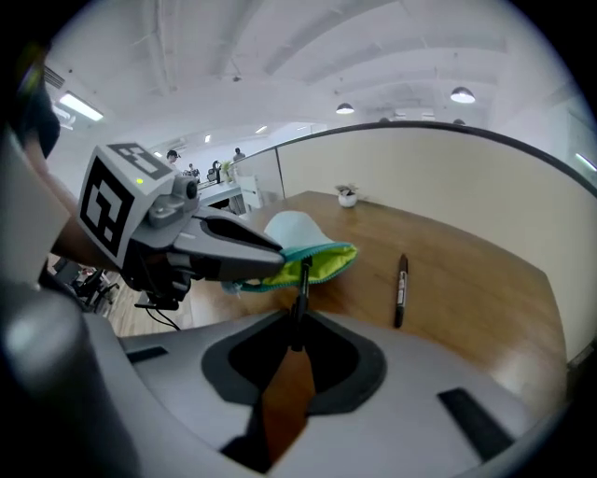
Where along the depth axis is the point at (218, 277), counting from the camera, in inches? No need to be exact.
About 4 inches.
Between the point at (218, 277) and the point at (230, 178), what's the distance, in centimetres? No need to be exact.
About 208 centimetres.
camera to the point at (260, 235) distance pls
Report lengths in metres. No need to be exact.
About 0.16 metres.
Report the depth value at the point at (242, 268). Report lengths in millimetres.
About 115 millimetres.
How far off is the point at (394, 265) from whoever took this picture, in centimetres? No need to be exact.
About 22 centimetres.
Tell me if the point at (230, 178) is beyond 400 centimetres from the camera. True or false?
False.
